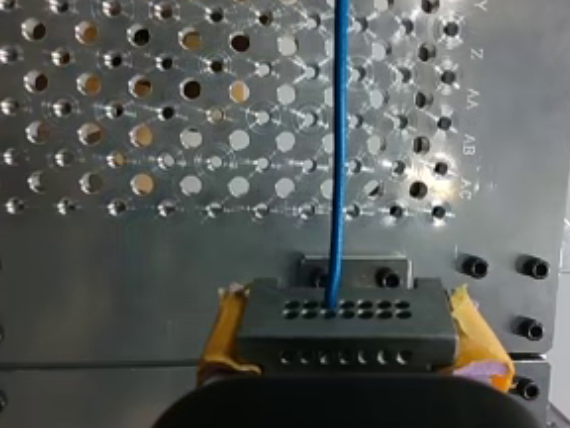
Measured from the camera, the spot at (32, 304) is 262 mm away.
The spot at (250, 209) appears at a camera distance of 261 mm.
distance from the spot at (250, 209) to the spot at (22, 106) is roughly 99 mm
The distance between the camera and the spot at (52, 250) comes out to 259 mm.
